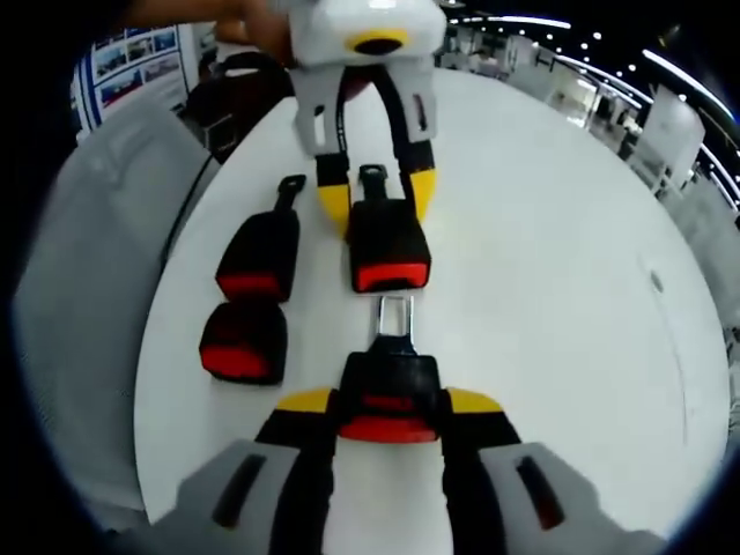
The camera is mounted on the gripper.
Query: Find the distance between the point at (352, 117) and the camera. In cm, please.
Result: 36.6
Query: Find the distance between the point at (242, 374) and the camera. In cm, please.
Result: 11.0
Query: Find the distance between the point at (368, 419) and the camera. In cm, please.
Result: 9.9
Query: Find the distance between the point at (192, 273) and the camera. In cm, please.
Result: 17.5
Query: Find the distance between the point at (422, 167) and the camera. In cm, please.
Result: 15.8
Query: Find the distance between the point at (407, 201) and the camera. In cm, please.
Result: 17.9
